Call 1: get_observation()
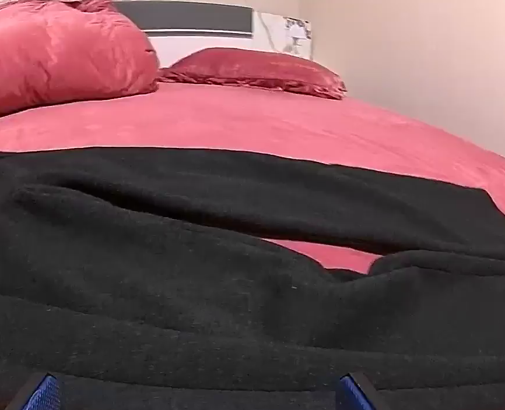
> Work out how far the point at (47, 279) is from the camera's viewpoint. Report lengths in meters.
0.215 metres.
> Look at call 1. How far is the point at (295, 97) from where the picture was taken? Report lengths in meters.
1.111 metres.
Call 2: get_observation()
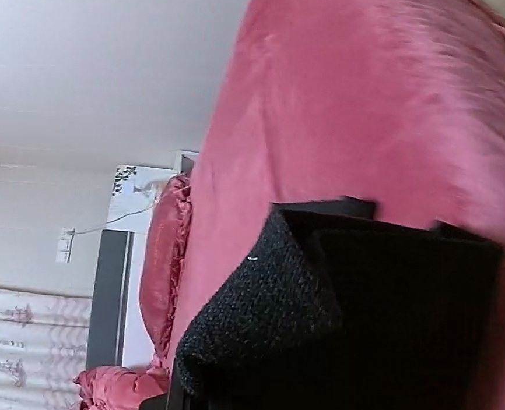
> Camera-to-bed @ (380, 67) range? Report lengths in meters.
0.320 metres.
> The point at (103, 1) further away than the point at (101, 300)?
No.
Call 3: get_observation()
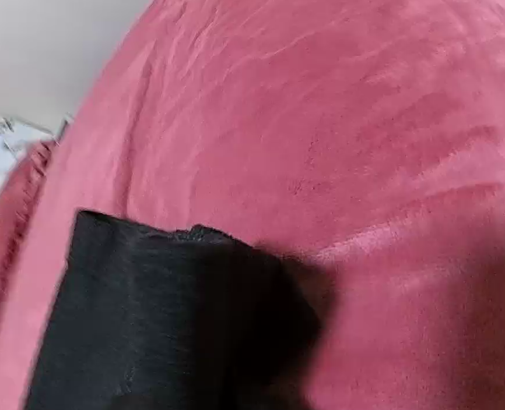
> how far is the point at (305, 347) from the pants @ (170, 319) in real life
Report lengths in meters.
0.047 metres.
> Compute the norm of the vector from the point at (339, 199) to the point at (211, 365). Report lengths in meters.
0.067 metres.
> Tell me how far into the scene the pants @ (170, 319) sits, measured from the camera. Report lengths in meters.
0.076 metres.
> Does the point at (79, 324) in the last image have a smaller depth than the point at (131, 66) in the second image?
Yes.
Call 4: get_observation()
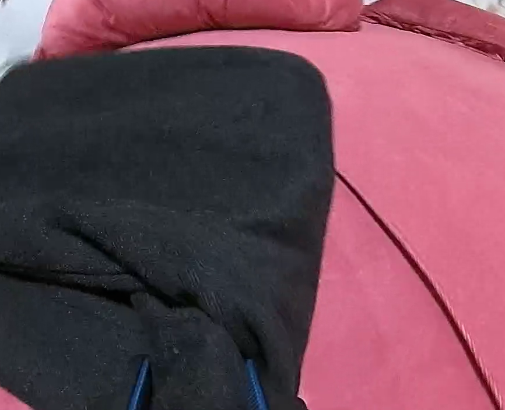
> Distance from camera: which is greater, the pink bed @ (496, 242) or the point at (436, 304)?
The pink bed @ (496, 242).
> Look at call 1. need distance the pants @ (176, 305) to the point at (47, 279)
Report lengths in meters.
0.096 metres.
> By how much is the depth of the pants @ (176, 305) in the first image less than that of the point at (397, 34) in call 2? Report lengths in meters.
0.095 metres.
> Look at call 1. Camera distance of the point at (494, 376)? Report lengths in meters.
0.190 metres.
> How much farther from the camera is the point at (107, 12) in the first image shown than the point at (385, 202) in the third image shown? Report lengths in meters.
1.146 metres.
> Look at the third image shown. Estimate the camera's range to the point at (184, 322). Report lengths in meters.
0.076 metres.
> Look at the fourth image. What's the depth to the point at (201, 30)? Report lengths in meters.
0.799 metres.
